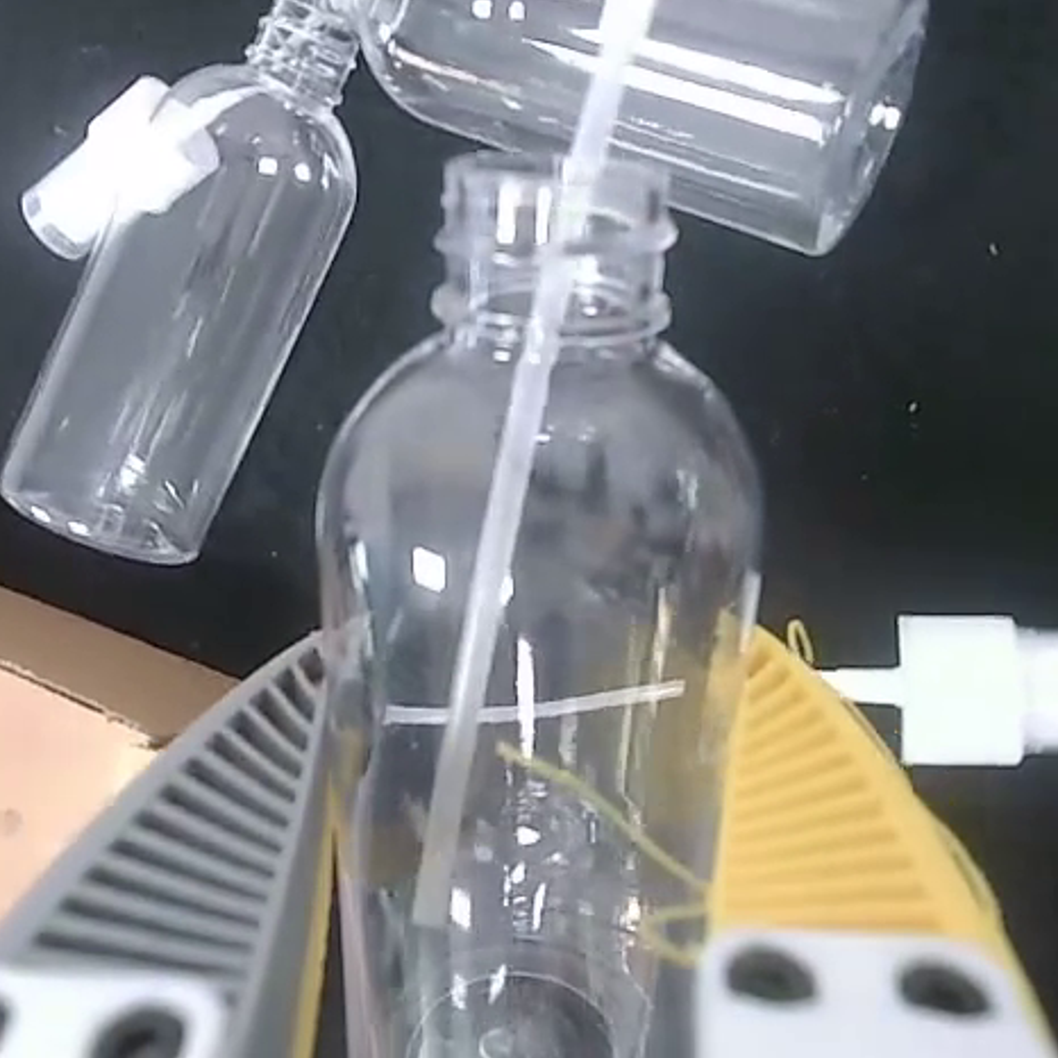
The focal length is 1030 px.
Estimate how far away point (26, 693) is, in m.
0.273
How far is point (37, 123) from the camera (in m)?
0.310
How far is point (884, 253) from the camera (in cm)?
19.9
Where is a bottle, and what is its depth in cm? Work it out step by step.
Pixel: (586, 834)
Edges: (323, 607), (752, 607)
Size in pixels = 752 - 323 = 429 px
Physical size: about 5.6 cm
Depth = focal length * physical size / size in pixels = 1030 * 5.6 / 429 = 13.4 cm
